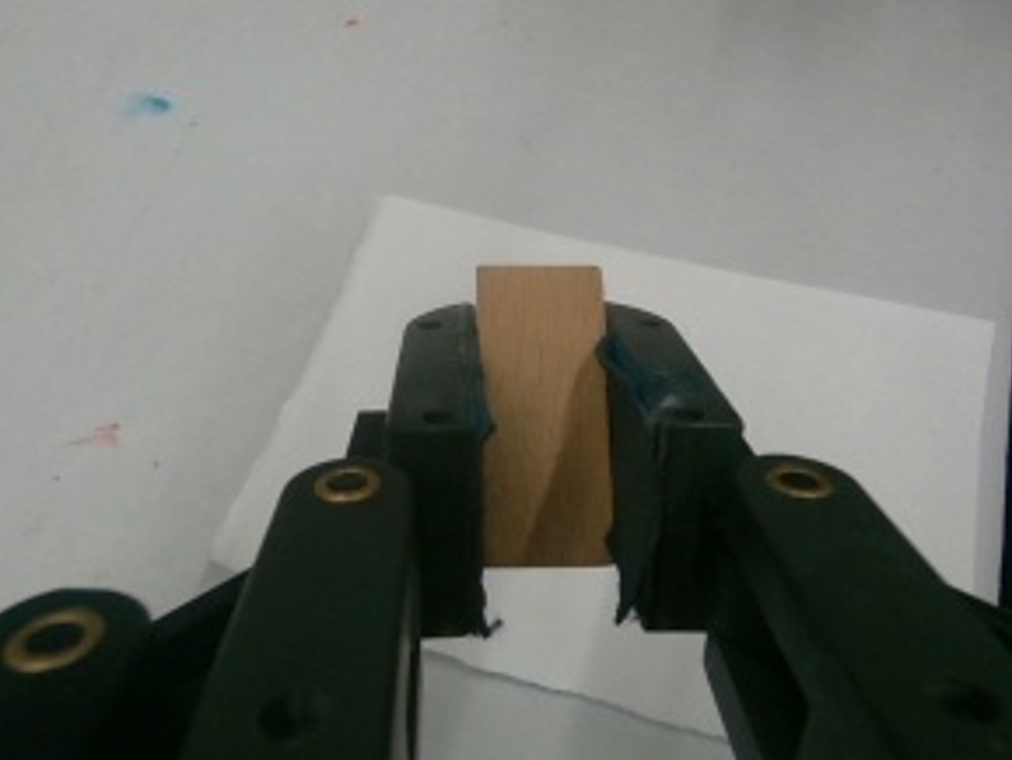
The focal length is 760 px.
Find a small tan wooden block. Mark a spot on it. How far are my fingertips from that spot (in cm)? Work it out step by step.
Where the fingertips would meet: at (527, 388), depth ~ 10.8 cm
Small tan wooden block: at (541, 316), depth ~ 10.3 cm
Forward = object depth - fingertip depth = 10.3 - 10.8 = -0.5 cm
Right of the fingertips ~ 0.2 cm
Down from the fingertips ~ -0.9 cm
Distance = sqrt(forward**2 + right**2 + down**2) = sqrt((-0.5)**2 + 0.2**2 + (-0.9)**2) = 1.0 cm
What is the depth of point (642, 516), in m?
0.09
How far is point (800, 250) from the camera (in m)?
0.18
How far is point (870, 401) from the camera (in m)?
0.17
